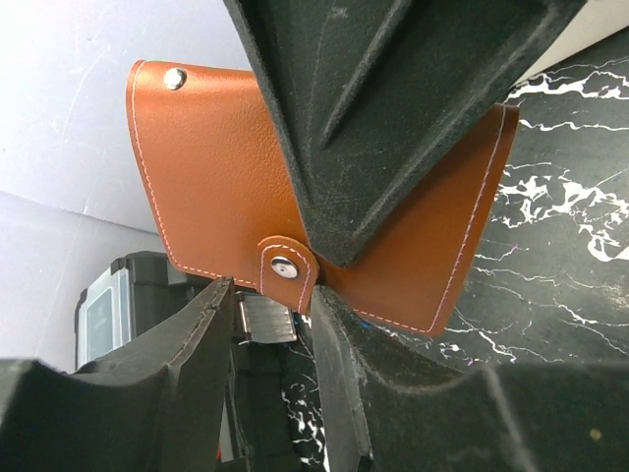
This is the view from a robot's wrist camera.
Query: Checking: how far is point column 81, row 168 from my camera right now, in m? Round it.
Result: Around 0.52 m.
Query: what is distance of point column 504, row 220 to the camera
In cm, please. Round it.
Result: Depth: 42 cm.
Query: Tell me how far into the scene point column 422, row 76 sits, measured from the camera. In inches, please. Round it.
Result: The camera is 4 in from point column 422, row 76.
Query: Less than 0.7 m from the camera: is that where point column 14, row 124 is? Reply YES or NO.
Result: YES
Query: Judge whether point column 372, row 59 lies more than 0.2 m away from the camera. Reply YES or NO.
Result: NO
